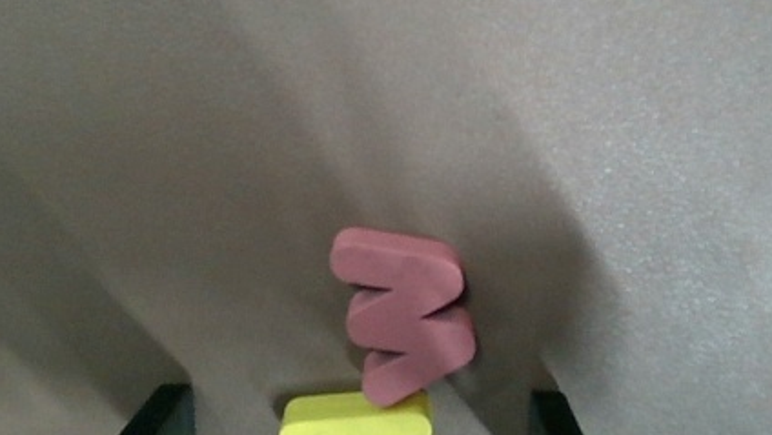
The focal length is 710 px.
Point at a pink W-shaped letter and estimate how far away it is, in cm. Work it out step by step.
Location: (405, 315)
Edges: (387, 231), (426, 387)
Size in the image = sqrt((426 - 387)^2 + (387 - 231)^2) = 161 px
Physical size: about 3.1 cm
Depth = focal length * physical size / size in the image = 710 * 3.1 / 161 = 13.7 cm
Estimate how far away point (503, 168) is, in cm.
13.1
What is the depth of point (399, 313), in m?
0.132
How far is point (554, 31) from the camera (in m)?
0.124
